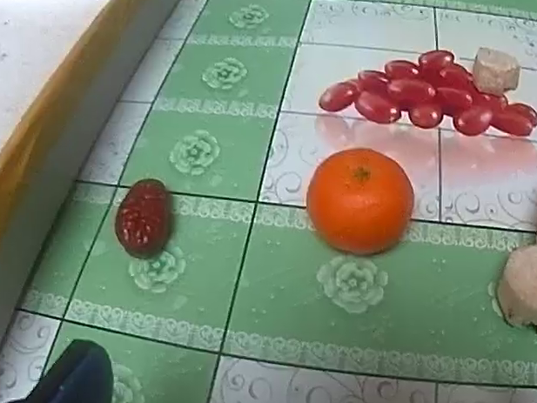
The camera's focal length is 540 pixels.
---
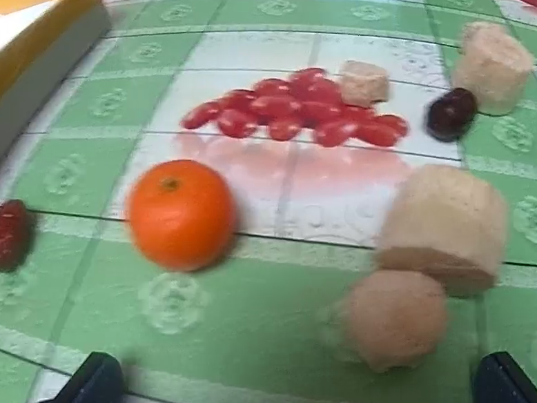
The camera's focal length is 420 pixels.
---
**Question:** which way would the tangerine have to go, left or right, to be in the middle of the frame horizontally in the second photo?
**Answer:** right

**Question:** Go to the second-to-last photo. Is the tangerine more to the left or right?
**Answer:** right

